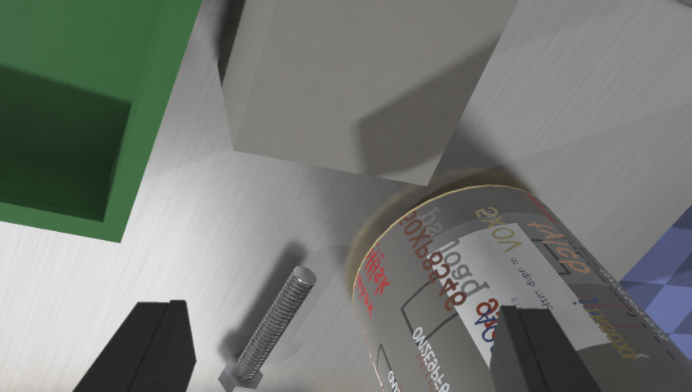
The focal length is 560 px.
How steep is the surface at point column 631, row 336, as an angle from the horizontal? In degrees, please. 90°
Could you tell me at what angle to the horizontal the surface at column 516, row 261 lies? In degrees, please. 90°
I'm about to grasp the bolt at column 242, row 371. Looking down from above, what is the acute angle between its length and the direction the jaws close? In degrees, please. 60°
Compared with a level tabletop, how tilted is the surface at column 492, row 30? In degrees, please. 0°
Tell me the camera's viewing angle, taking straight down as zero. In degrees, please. 38°
